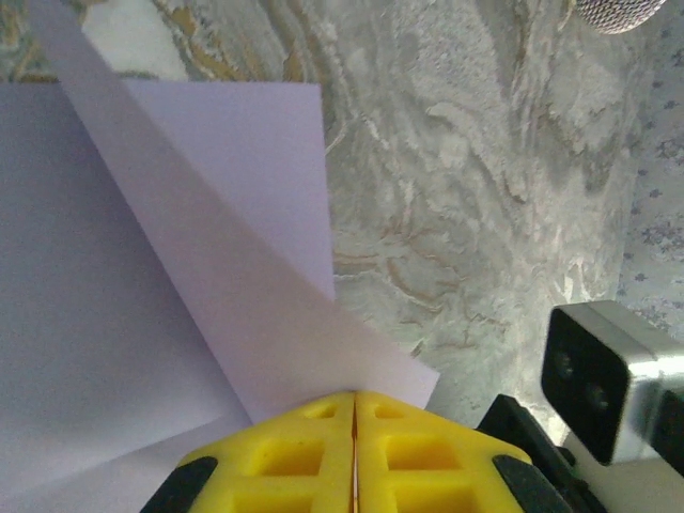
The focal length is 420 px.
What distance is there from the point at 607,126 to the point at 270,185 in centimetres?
37.5

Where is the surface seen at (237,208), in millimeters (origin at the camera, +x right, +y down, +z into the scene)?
(-26, -12, 101)

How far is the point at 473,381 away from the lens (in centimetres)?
23.9

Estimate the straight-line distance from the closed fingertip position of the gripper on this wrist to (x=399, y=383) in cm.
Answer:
1.7

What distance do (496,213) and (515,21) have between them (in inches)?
3.78

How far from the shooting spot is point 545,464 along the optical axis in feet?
0.526

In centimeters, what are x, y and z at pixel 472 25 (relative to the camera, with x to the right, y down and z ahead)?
(5.4, -10.0, 17.9)

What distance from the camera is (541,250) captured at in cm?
28.9

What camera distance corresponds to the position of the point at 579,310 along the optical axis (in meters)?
0.148

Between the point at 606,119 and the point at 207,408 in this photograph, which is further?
the point at 606,119

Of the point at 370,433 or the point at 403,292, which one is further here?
the point at 403,292

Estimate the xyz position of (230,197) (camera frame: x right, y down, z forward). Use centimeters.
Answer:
(-2.8, -1.4, 9.9)

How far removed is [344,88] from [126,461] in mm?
117

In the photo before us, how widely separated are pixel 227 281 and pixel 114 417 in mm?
39

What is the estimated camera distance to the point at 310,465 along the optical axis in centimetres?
7.1

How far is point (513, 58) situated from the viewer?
212mm

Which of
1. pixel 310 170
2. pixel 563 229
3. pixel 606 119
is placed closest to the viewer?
pixel 310 170

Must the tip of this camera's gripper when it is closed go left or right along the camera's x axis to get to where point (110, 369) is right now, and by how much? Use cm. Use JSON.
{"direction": "left", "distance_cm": 5.3}

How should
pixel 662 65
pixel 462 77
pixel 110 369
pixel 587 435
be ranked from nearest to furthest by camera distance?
pixel 110 369, pixel 587 435, pixel 462 77, pixel 662 65

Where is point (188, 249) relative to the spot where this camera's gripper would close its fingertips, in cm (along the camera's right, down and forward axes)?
(-3.7, -3.7, 0.0)

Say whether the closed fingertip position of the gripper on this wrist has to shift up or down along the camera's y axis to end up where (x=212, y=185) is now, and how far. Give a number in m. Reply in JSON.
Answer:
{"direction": "up", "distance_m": 0.051}

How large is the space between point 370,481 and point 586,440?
0.397ft

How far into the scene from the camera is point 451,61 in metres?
0.171

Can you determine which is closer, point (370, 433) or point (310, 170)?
point (370, 433)

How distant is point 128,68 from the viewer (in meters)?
0.085

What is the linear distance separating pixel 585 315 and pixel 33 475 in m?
0.159

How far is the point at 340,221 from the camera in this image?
0.138m
